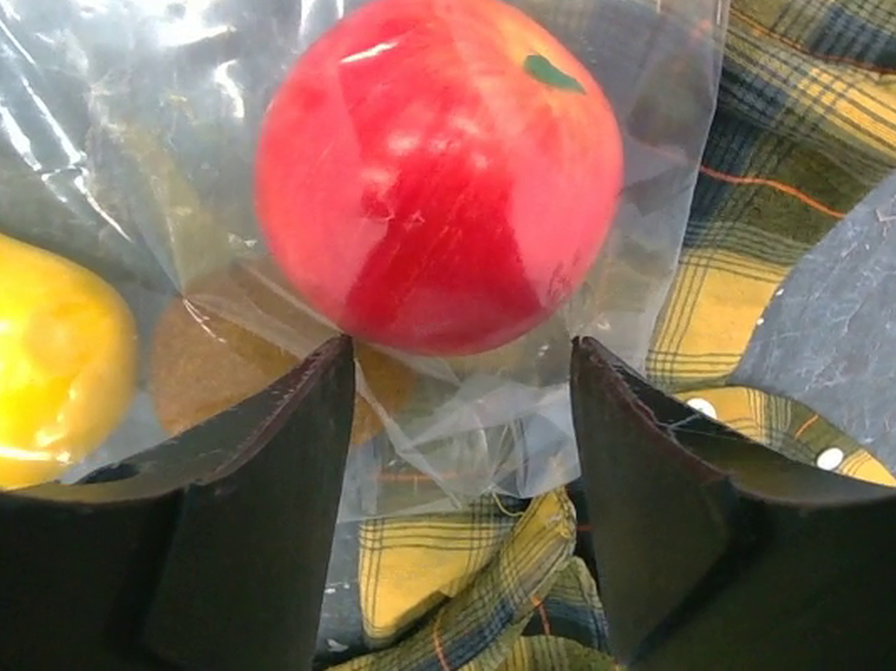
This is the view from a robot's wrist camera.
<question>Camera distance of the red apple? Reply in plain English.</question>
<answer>Looks like 0.118 m.</answer>
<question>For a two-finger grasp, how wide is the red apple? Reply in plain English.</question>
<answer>I'd put it at 0.073 m.</answer>
